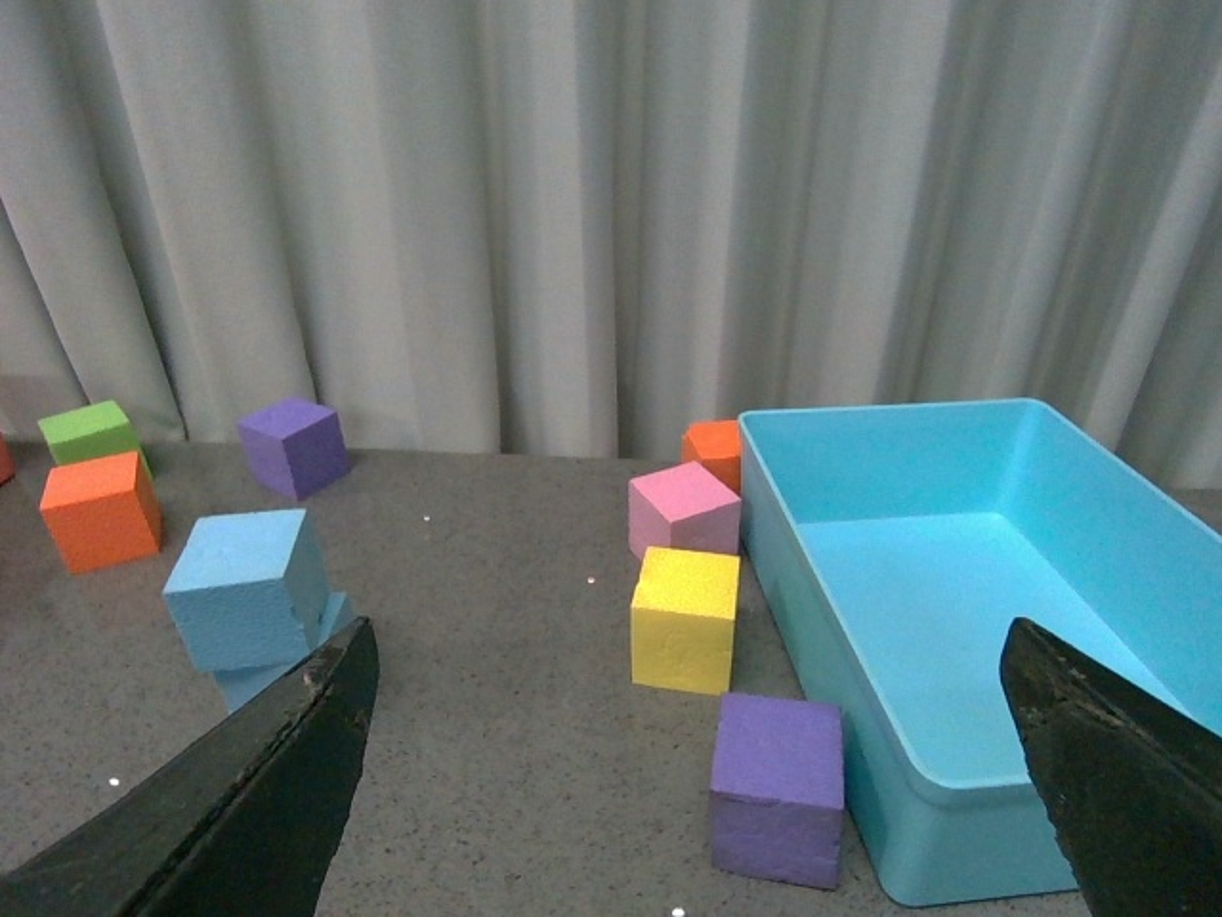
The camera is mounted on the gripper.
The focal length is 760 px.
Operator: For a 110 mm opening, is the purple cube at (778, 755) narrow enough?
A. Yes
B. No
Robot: A. Yes
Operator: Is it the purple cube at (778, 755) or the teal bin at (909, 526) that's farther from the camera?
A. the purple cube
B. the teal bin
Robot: B. the teal bin
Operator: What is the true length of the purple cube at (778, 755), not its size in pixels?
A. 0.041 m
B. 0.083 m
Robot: B. 0.083 m
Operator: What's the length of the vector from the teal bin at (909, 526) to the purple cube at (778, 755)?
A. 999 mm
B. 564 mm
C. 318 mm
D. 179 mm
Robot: C. 318 mm
